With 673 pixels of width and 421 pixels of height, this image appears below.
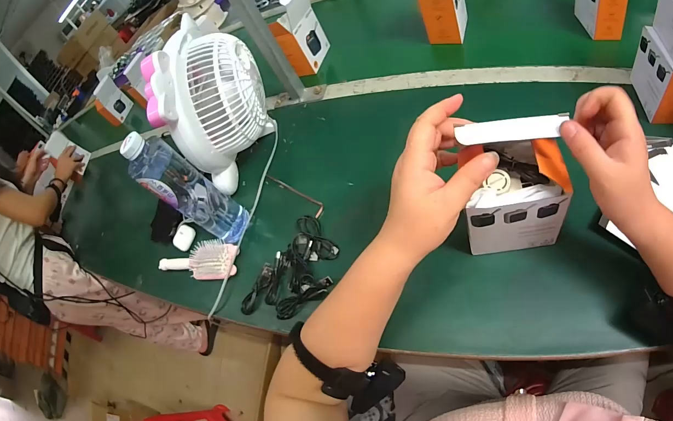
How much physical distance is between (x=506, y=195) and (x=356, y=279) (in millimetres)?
150

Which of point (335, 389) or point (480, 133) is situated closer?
point (480, 133)

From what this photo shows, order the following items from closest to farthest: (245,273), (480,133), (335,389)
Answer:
(480,133)
(335,389)
(245,273)

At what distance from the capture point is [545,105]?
43.5cm

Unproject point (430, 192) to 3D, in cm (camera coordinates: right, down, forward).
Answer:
(7.0, -1.4, 24.4)

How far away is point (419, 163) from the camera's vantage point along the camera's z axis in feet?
0.816

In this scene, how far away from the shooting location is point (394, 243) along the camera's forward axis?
0.259 m

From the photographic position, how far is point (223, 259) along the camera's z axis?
48.5 cm

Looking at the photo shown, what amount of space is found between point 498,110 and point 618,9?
1.026 ft

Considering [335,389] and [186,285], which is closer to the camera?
[335,389]

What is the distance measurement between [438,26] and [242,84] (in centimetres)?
35.2

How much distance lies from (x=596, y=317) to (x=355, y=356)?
0.258 m

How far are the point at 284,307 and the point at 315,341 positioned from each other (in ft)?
0.433

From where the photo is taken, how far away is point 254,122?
0.497 metres

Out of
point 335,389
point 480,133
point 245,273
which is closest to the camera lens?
point 480,133

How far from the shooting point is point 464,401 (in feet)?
1.451

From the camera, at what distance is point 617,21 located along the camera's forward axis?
36.0cm

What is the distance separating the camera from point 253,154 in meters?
0.586

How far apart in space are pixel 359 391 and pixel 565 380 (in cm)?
38.0

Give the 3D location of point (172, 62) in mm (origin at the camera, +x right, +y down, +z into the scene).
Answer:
(-231, -196, 389)

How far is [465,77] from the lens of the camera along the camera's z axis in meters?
0.481

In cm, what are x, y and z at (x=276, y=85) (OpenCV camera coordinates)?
(-13.0, -25.5, 65.3)
